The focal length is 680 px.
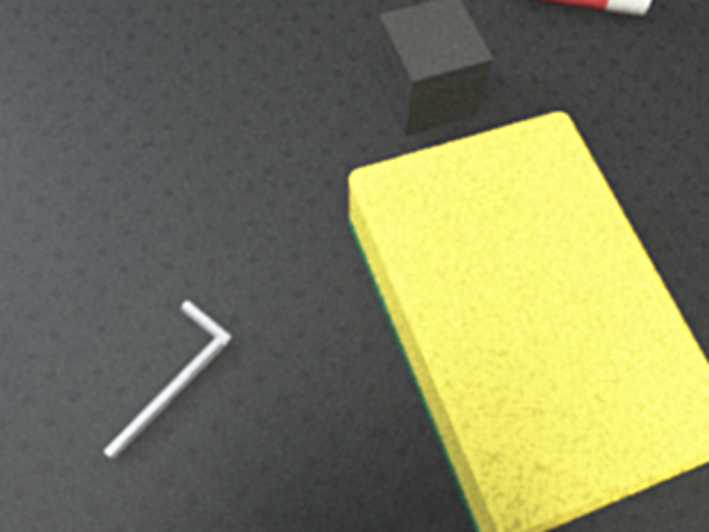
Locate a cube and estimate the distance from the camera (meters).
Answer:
[431, 64], 0.218 meters

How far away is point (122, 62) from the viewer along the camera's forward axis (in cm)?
25.2

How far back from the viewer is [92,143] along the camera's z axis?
23.7cm

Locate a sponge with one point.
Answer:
[535,328]

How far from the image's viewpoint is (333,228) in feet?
0.736

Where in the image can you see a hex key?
[177,381]

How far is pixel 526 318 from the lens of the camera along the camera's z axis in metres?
0.180

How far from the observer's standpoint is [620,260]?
0.617 feet

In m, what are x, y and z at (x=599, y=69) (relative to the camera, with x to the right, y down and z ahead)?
(0.093, -0.074, 0.256)

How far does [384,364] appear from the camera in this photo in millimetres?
204

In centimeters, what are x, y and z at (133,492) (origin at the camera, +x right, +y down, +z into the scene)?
(-6.1, 6.3, 18.7)

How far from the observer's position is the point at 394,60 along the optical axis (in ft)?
0.741

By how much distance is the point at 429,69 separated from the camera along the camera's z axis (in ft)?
0.714
